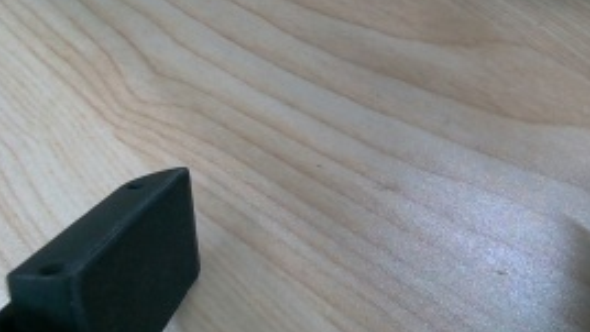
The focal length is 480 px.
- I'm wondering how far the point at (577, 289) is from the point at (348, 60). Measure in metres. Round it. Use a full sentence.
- In the real scene, the point at (348, 60) and the point at (577, 289) are separated by 0.08 m, point to point.
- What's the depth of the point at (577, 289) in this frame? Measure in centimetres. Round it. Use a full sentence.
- Along the camera's viewing axis, the point at (577, 289) is 10 cm out.
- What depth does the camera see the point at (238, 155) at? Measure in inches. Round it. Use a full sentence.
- In camera coordinates, the point at (238, 155) has a depth of 5 in.
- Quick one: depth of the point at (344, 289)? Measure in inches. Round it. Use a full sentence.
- The point at (344, 289) appears at a camera distance of 4 in.
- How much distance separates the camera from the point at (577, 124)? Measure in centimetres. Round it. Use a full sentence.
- The z-distance from the camera to the point at (577, 124) is 12 cm.
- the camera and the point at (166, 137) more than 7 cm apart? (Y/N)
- Y
